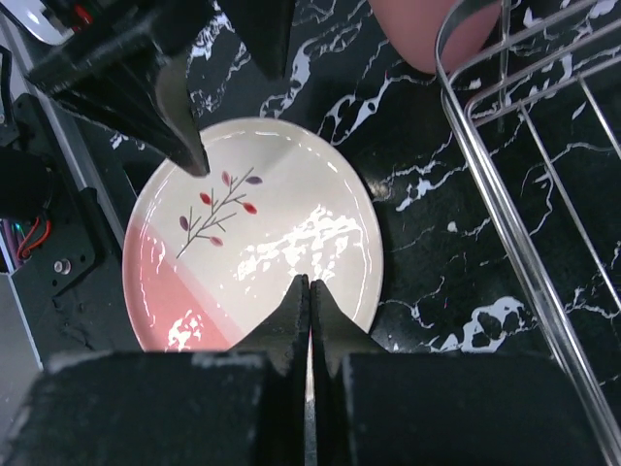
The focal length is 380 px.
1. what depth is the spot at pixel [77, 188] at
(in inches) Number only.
13.6
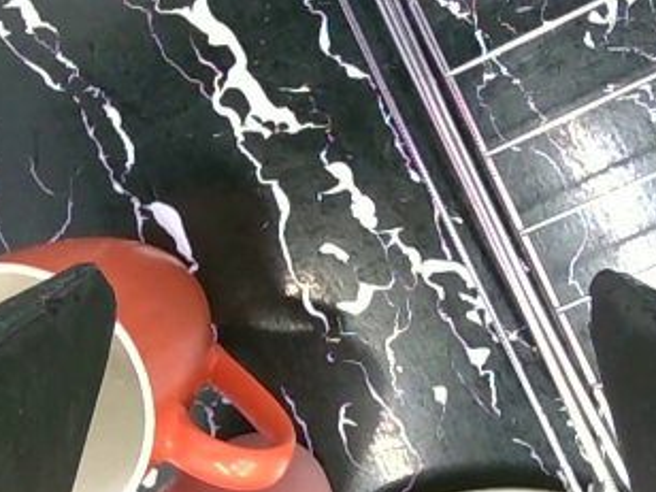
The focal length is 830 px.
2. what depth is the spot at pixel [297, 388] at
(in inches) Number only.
13.0
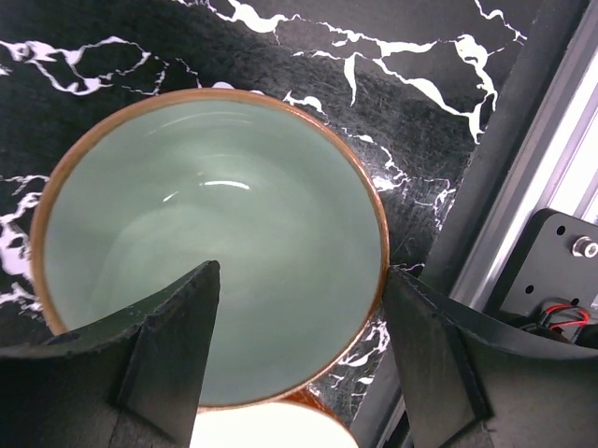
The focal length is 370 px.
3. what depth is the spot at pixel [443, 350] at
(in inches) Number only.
3.4
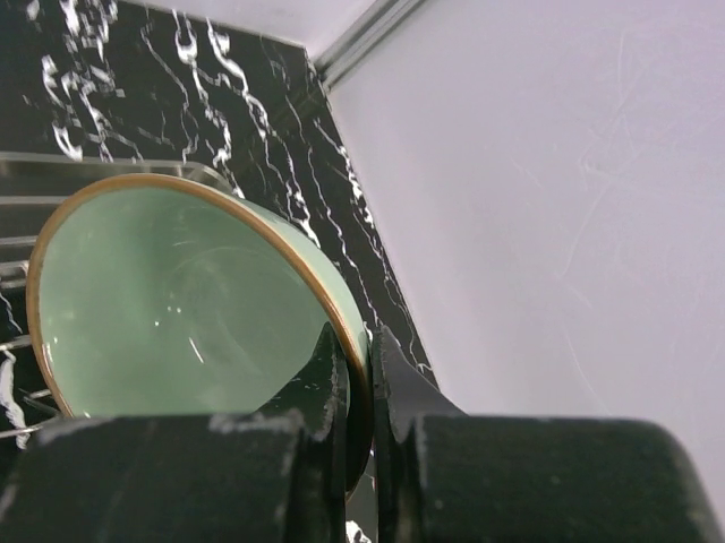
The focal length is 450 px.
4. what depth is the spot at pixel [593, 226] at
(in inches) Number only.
16.4
